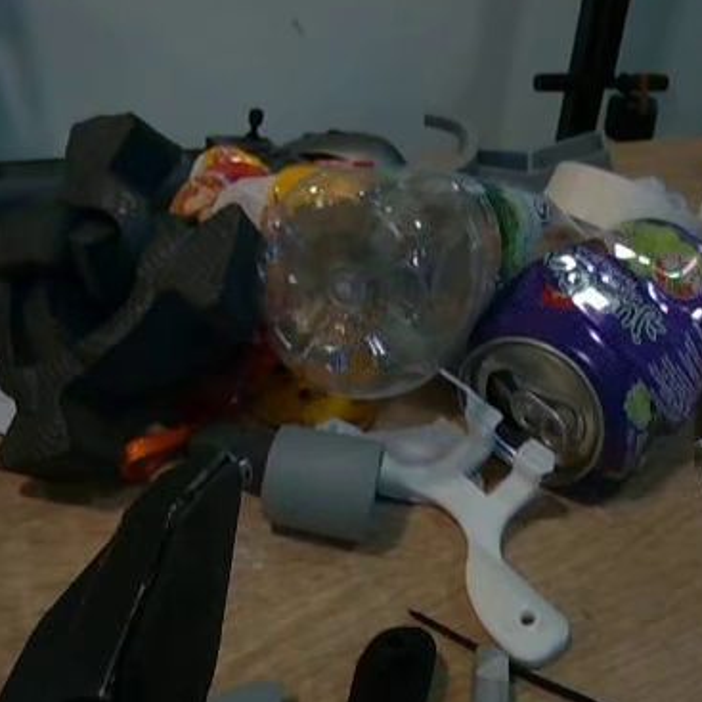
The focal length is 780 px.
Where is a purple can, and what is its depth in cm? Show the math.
Pixel: (595, 349)
Endpoints: (540, 260), (676, 423)
Size in pixels = √((676 - 540)² + (423 - 260)²) = 212 px
Physical size ≈ 6.7 cm
Distance from the camera = focal length · physical size / size in pixels = 780 · 6.7 / 212 = 24.7 cm
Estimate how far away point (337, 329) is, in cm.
21.5
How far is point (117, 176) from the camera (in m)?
0.234
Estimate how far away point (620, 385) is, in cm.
22.7
